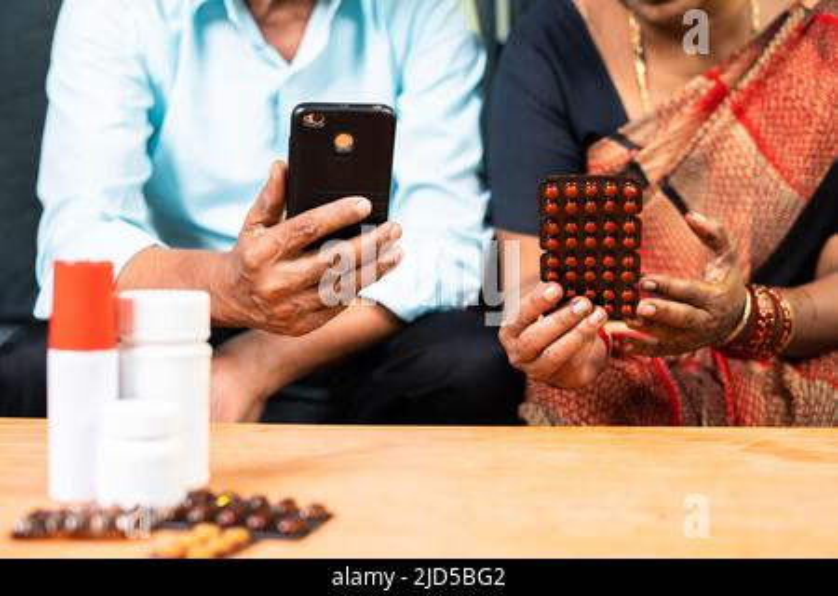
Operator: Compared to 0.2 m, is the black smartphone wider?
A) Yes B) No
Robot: B)
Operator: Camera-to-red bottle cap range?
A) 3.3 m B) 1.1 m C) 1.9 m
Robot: B)
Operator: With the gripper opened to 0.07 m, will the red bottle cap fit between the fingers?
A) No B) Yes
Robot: B)
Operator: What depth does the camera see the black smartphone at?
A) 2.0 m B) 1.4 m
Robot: B)
